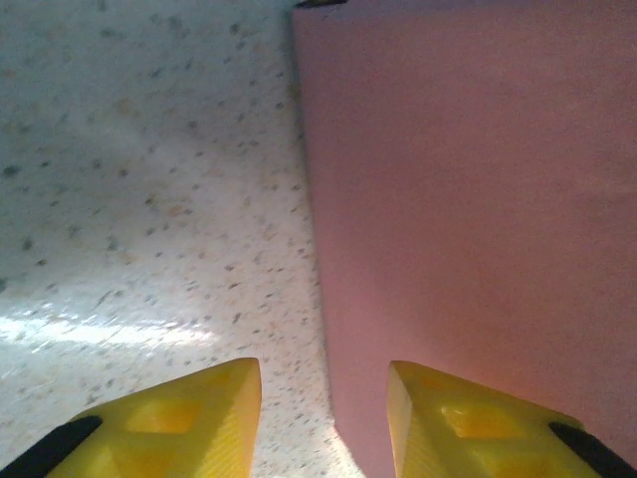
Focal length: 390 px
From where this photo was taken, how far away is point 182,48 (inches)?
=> 4.1 inches
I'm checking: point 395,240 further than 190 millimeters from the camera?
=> no
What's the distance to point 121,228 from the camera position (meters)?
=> 0.110 meters
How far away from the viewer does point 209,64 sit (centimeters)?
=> 10.9 centimeters
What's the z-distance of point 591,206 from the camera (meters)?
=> 0.068 meters
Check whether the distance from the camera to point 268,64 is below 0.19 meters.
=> yes
